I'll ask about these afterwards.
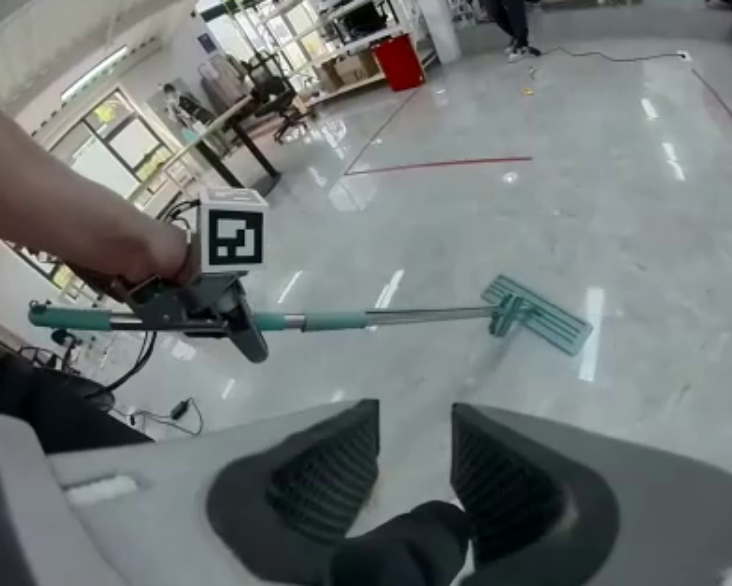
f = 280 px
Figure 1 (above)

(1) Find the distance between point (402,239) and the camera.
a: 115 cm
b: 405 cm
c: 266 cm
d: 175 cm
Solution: a
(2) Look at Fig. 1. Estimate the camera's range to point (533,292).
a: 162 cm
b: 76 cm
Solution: b
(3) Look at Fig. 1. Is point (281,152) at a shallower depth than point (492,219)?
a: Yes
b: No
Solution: b
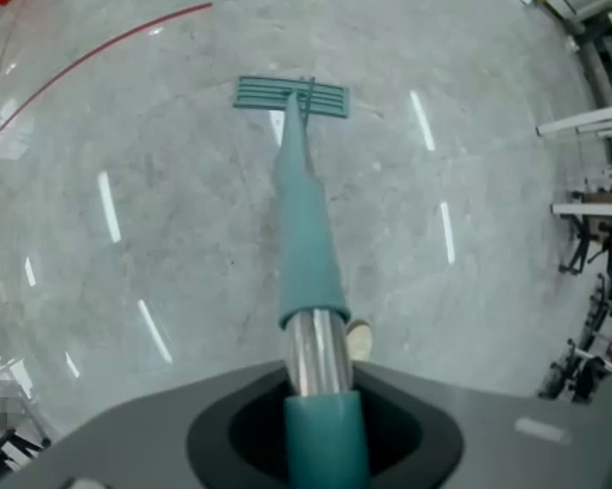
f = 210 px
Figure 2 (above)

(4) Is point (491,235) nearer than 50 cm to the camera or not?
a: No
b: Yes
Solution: a
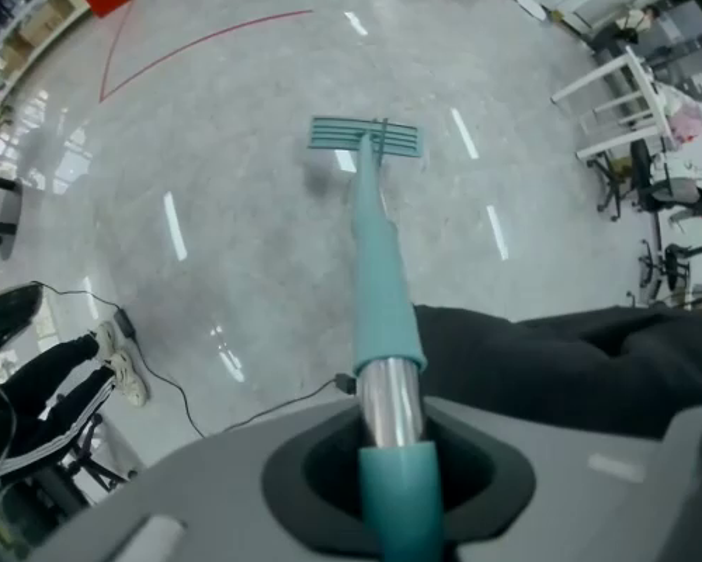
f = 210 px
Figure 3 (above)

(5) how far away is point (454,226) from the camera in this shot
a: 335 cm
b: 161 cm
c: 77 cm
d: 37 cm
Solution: c
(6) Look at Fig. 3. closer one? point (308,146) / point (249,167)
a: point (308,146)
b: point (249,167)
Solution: a
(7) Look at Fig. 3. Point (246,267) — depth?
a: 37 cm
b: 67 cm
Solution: b
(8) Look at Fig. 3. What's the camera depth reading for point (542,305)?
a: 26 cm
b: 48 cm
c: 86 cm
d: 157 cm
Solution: c
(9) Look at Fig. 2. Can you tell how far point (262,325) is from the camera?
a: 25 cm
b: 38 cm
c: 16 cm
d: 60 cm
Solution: d
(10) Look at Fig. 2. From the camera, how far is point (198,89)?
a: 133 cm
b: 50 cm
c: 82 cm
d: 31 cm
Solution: b
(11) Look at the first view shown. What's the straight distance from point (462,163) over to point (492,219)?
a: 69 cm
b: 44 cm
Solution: b
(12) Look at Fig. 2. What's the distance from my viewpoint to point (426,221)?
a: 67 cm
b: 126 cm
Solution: a
